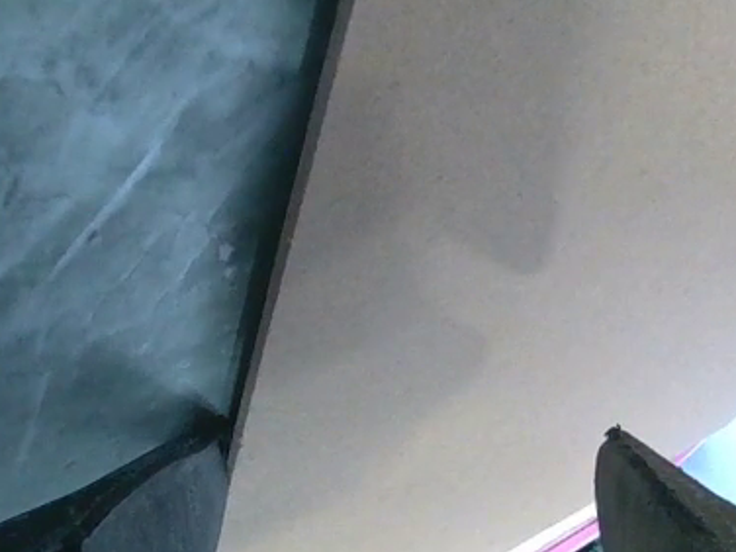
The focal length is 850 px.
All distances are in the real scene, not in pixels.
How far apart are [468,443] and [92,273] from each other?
0.141 metres

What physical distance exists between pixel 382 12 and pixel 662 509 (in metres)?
0.067

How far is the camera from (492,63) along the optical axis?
0.371 feet

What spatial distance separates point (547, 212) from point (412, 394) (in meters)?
0.050

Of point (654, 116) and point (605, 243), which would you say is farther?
point (605, 243)

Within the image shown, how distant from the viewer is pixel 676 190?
180 millimetres

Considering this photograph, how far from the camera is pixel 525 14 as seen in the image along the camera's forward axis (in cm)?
10.9

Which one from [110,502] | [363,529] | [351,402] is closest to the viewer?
[110,502]

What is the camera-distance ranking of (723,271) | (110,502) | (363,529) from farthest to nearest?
(723,271)
(363,529)
(110,502)

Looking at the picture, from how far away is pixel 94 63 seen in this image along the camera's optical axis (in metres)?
0.082

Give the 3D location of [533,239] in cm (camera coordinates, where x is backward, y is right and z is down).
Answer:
(-15.6, 3.1, -0.7)

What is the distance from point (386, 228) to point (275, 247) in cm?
1.7

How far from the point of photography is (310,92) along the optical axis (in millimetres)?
101

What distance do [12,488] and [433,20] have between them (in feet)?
0.288

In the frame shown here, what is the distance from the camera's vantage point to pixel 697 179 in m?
0.182

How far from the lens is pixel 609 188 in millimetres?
160

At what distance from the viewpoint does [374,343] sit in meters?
0.151

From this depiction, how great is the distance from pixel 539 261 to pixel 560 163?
2.8cm

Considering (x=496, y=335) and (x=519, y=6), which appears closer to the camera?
(x=519, y=6)

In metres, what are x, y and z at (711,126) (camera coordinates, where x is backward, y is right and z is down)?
(-0.167, 0.069, -0.030)

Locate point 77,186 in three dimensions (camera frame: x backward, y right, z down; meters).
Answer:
(-0.092, -0.030, -0.009)

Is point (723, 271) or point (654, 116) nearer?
point (654, 116)

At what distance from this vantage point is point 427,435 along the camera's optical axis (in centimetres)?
19.8
